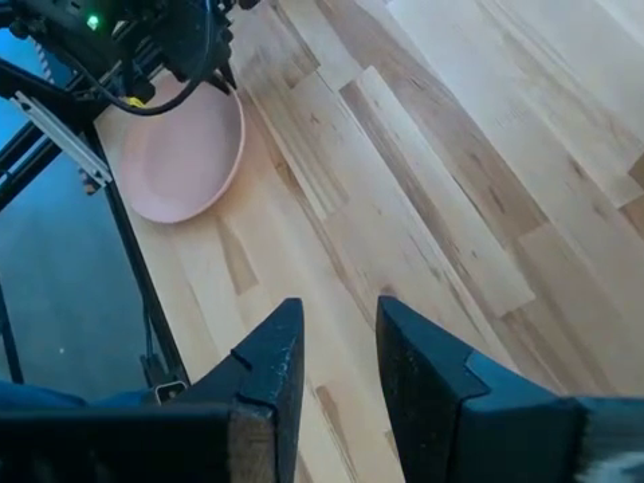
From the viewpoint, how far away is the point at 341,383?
16.87 inches

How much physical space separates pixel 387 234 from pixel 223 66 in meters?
0.258

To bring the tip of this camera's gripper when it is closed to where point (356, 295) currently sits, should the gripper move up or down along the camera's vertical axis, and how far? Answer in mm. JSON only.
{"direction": "down", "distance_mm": 35}

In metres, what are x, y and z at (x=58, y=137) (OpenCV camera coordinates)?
(-0.356, -0.140, 0.564)

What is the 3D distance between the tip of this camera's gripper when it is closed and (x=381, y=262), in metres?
0.324

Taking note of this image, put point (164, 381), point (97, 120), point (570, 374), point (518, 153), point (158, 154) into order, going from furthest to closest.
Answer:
1. point (97, 120)
2. point (158, 154)
3. point (164, 381)
4. point (518, 153)
5. point (570, 374)

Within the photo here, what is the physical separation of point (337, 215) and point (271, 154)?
11.1 cm

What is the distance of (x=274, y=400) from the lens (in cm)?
5.8

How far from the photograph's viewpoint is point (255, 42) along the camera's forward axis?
527 millimetres

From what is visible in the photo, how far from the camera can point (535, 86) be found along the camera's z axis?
0.397 metres

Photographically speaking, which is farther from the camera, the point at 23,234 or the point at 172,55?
the point at 23,234

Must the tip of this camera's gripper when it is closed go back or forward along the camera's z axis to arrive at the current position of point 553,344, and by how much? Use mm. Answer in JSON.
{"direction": "forward", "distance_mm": 256}

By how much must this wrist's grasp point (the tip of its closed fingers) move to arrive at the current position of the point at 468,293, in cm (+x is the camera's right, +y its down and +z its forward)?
(12.6, 2.7, 28.6)

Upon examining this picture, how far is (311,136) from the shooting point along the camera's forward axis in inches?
18.83

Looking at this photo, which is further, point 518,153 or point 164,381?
point 164,381

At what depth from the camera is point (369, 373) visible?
0.419 meters

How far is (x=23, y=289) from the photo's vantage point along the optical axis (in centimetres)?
193.8

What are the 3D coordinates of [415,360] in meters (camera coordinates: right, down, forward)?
(0.016, 0.021, 0.077)

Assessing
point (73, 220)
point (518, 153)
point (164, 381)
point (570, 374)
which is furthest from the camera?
point (73, 220)

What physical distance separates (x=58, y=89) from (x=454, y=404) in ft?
2.183

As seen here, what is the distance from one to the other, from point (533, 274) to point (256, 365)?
14.30 inches

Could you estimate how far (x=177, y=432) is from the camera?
3.4 centimetres

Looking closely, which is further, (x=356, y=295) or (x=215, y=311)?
(x=215, y=311)

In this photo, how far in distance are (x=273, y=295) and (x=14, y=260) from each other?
2.089 m

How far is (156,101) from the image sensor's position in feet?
1.879

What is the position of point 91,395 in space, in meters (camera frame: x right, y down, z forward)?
(-0.923, 0.616, 1.681)

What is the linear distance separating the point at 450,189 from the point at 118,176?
1.434 feet
